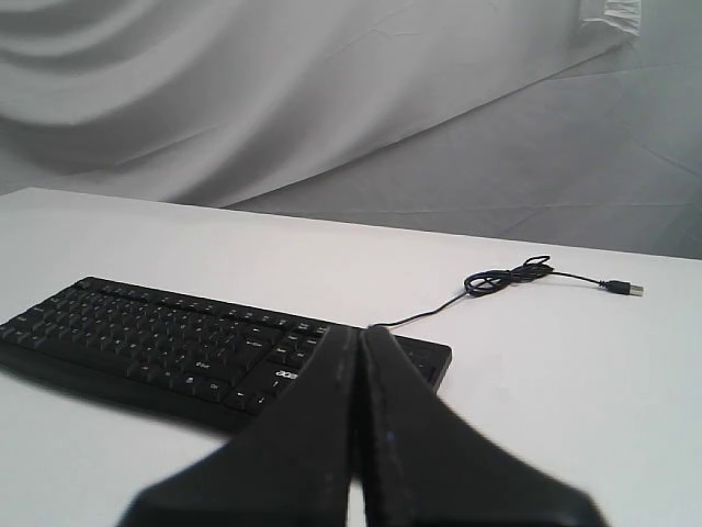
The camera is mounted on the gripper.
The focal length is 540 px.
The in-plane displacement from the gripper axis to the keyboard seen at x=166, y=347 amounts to 6 in to the left and 7 in down.
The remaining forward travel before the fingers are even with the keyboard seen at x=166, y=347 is 13 in.
